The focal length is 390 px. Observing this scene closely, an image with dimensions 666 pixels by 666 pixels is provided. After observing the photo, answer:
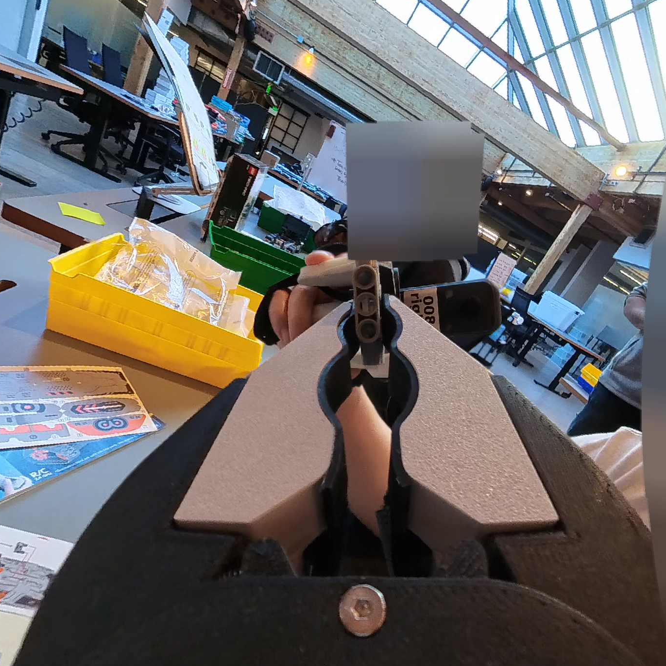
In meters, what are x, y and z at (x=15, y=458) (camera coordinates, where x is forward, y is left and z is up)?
(0.394, 0.287, -0.116)

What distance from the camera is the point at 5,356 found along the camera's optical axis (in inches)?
19.87

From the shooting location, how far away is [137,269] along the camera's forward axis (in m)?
0.641

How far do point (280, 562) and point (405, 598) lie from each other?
0.064 feet

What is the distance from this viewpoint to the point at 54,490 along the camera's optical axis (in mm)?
385

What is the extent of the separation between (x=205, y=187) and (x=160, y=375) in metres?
0.896

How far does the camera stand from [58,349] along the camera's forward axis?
0.554 meters

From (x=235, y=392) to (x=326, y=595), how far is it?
0.052 m

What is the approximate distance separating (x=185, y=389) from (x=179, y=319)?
0.103 m

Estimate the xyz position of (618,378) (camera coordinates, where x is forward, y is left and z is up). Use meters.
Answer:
(1.656, -1.317, -0.211)

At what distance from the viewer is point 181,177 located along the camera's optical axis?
522.5 centimetres

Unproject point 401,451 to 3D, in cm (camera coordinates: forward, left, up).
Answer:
(7.5, -1.4, -2.3)

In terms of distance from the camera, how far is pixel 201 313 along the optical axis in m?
0.676

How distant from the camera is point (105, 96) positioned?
3.991 meters

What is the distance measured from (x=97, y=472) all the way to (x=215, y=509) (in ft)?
1.395

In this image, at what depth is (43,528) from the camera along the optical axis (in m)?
0.354

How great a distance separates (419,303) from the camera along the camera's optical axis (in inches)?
12.75
